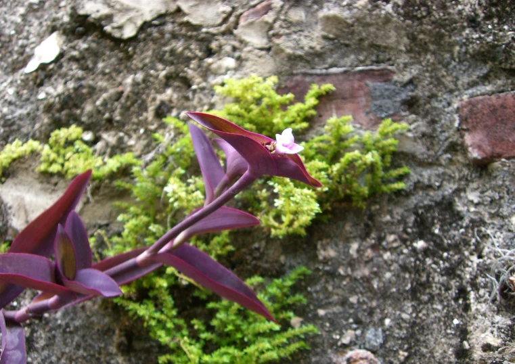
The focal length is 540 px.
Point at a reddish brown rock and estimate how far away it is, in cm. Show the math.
Pixel: (350, 95)
Edge pixels: (282, 87), (398, 101)
Size in the image = √((398 − 282)² + (101 − 87)²) = 117 px
Real size ≈ 12.1 cm
Depth = focal length × real size ÷ size in the image = 540 × 12.1 ÷ 117 = 55.8 cm
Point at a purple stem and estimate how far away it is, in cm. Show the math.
Pixel: (186, 224)
Edge pixels: (109, 275), (254, 176)
Size in the image = √((254 − 109)² + (275 − 176)²) = 176 px
Real size ≈ 13.6 cm
Depth = focal length × real size ÷ size in the image = 540 × 13.6 ÷ 176 = 41.7 cm
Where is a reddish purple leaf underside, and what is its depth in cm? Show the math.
Pixel: (214, 277)
Edge pixels: (160, 253), (275, 321)
Size in the image = √((275 − 160)² + (321 − 253)²) = 134 px
Real size ≈ 11.3 cm
Depth = focal length × real size ÷ size in the image = 540 × 11.3 ÷ 134 = 45.5 cm
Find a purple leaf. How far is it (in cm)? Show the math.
Pixel: (255, 150)
Edge pixels: (187, 112), (320, 185)
Size in the image = √((320 − 187)² + (185 − 112)²) = 152 px
Real size ≈ 10.6 cm
Depth = focal length × real size ÷ size in the image = 540 × 10.6 ÷ 152 = 37.7 cm
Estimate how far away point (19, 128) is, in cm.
59.6
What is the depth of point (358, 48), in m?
0.567
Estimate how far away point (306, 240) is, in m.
0.530
